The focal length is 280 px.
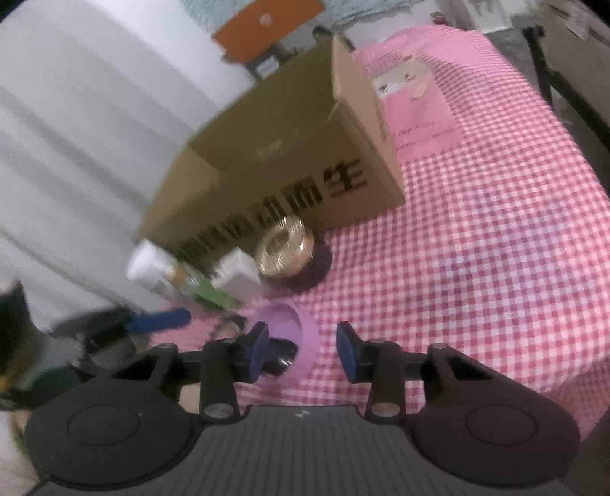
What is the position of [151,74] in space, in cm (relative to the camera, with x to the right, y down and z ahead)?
(-81.5, -100.7, 113.3)

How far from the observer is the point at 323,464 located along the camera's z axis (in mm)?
40

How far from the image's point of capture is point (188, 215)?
10.37 inches

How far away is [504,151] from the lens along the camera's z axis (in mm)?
189

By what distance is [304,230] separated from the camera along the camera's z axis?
23.1 cm

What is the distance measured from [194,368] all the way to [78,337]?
0.575ft

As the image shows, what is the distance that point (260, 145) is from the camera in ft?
1.428

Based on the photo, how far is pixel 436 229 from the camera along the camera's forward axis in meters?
0.203

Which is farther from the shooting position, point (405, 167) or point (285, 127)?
point (285, 127)

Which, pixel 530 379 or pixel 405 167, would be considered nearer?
pixel 530 379

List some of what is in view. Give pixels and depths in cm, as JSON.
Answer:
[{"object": "box", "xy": [290, 152], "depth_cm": 19.4}, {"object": "case", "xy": [284, 356], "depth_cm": 21.0}, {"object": "white curtain", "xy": [77, 134], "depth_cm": 92.1}]

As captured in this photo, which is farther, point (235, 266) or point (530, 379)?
point (235, 266)

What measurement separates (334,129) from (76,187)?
130.1 cm

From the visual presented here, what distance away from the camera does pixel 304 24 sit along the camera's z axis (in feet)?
2.806

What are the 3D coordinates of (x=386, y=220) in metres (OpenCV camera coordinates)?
(0.073, -0.035, 0.240)

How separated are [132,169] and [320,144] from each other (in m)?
1.361

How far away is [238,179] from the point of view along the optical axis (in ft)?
0.724

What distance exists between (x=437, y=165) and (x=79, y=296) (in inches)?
49.85
